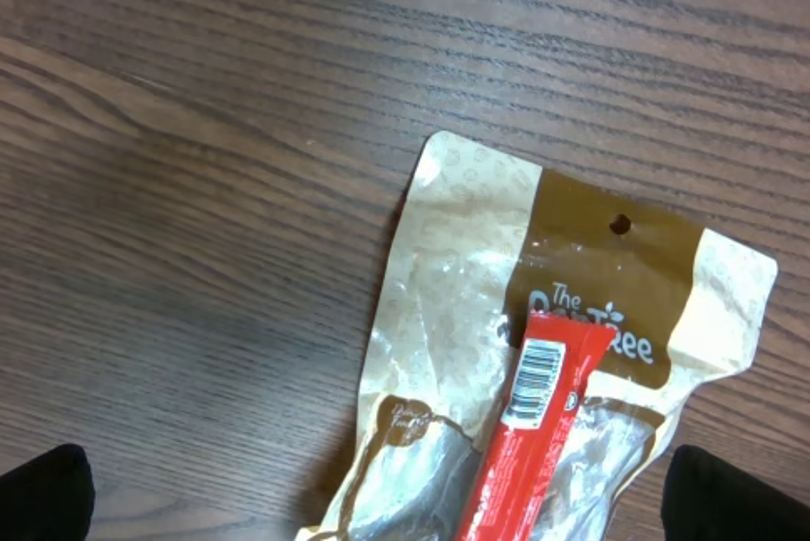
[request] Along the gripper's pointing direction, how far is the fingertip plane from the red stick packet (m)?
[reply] Roughly 0.086 meters
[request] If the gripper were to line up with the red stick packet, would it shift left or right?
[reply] Right
